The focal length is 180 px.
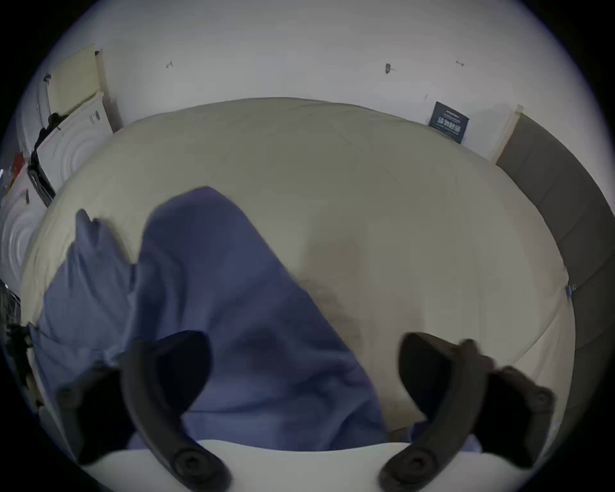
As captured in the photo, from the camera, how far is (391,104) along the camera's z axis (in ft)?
1.702

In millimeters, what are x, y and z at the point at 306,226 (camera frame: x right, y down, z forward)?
(-1, -15, 134)

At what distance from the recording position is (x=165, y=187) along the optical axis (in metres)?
0.137

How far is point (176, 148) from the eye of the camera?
0.564 feet

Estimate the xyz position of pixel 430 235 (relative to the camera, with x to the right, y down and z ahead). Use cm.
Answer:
(11.8, -1.0, 15.0)

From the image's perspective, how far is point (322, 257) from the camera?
0.403 feet

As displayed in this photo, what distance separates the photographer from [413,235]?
0.478 feet

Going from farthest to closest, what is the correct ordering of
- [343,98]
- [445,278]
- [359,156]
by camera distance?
1. [343,98]
2. [359,156]
3. [445,278]

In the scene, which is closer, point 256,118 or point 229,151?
point 229,151

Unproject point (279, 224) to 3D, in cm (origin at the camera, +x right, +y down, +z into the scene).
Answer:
(-2.0, -1.6, 13.2)

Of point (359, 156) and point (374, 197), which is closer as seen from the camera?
point (374, 197)

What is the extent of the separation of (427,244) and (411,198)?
2.38 inches

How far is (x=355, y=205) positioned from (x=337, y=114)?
9.99 inches

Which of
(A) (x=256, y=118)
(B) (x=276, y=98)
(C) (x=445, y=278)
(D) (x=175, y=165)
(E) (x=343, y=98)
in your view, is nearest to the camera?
(C) (x=445, y=278)

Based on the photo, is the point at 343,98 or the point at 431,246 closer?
the point at 431,246

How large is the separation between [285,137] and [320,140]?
44 mm

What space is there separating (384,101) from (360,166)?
24.48 inches

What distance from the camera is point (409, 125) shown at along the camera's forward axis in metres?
0.362

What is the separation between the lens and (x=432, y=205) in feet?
0.580

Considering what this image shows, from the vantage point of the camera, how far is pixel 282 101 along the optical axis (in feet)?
0.975

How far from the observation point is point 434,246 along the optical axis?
0.144m

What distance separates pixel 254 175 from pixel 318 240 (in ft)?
0.287

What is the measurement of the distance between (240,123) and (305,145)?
11.5 cm
